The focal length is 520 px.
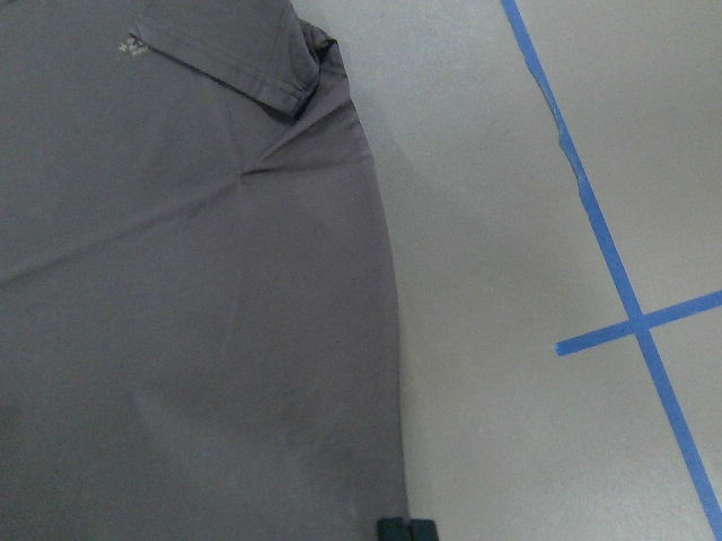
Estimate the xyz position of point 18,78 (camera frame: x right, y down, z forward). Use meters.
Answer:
(-0.312, -0.173, 0.471)

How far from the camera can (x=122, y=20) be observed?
1.512 feet

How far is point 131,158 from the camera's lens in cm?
44.2

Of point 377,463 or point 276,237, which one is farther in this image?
point 276,237

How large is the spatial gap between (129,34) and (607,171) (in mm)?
414

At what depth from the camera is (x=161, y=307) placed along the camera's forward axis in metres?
0.417

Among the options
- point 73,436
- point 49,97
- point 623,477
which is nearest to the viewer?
point 623,477

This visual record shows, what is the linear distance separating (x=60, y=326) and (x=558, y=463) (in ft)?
1.316

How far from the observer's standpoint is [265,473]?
0.376 m

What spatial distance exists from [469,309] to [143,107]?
1.052ft

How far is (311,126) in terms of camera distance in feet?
1.374

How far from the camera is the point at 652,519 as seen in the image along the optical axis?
34.6 centimetres

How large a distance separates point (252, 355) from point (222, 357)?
0.92 inches

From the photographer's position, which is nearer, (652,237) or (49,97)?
(652,237)

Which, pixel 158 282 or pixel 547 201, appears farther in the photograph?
pixel 158 282

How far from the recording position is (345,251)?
1.319 feet

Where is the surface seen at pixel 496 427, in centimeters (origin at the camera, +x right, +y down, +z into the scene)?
(9.5, 11.3, 36.9)

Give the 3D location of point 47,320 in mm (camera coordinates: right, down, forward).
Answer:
(-262, 43, 433)

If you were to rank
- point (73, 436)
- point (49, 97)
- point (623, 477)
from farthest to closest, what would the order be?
point (49, 97)
point (73, 436)
point (623, 477)

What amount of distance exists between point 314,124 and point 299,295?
13.8cm

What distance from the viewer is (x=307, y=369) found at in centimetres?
39.1

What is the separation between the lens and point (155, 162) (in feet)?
1.434

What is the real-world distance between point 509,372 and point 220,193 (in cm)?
26.3
